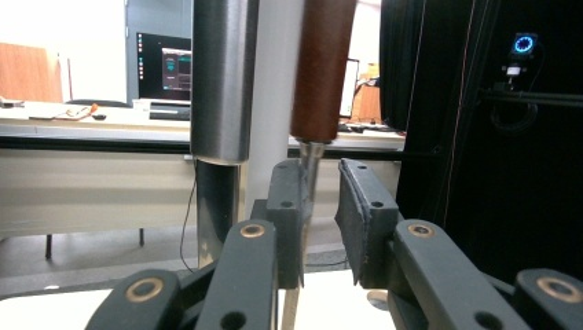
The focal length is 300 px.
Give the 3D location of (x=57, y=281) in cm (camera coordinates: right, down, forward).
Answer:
(-107.7, 53.7, 135.8)

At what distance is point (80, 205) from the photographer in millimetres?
1266

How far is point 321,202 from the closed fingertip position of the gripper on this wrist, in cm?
163.3

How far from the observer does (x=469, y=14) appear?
1.210 meters

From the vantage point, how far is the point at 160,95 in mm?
1570

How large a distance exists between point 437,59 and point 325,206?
94.6 cm

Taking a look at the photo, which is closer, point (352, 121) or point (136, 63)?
point (136, 63)

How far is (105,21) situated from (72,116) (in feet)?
9.610

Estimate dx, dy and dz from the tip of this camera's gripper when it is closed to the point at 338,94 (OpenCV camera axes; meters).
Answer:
(0.010, -0.037, 0.016)

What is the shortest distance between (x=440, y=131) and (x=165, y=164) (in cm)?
125.0

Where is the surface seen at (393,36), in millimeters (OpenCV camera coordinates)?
(675, -839, 1938)

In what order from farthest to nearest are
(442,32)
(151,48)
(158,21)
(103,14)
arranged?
(158,21)
(103,14)
(151,48)
(442,32)

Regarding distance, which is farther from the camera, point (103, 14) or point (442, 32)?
point (103, 14)

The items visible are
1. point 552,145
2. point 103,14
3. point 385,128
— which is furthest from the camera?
point 103,14

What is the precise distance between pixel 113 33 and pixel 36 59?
2.728 feet

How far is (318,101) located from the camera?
123mm

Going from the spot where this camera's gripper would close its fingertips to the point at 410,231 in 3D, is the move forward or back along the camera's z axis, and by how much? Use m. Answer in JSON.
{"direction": "back", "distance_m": 0.039}

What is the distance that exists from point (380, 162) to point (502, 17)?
34.82 inches

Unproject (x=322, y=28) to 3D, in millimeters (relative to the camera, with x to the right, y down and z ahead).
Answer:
(12, -51, 112)

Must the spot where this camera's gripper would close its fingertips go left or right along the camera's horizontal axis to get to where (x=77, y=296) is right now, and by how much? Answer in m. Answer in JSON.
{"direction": "left", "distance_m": 0.306}

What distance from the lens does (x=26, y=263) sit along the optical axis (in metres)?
1.452

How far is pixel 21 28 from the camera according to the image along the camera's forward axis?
3190 millimetres

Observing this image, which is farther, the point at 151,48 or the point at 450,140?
the point at 151,48

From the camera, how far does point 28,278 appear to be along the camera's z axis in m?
1.357

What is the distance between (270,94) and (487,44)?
1.418m

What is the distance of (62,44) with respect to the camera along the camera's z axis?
3352 millimetres

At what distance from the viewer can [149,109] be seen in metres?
1.532
